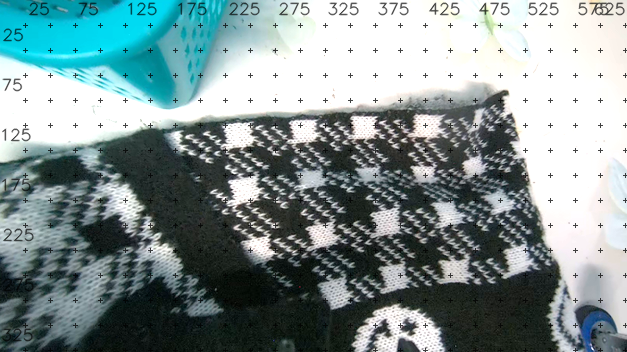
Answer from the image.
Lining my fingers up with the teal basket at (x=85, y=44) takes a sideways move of 0.08 m left.
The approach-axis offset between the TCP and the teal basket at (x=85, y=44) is 0.03 m.
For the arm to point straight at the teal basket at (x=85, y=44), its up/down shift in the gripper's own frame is 0.09 m up.
